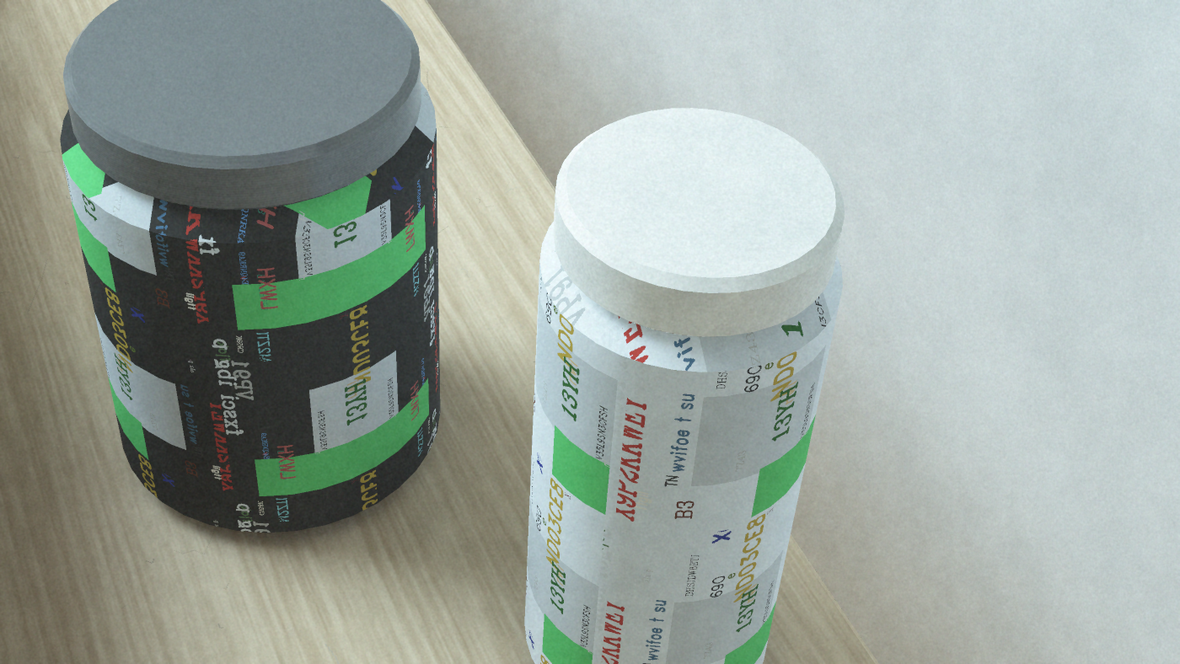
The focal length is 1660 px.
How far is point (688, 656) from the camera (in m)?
0.379
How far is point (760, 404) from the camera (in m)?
0.325
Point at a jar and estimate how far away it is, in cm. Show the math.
Pixel: (675, 387)
Endpoints: (534, 382), (819, 394)
Size in the image = sqrt((819 - 534)^2 + (394 - 382)^2) = 285 px
Actual size ≈ 5.9 cm
Depth = focal length * actual size / size in the image = 1660 * 5.9 / 285 = 34.4 cm
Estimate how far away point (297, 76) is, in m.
0.379
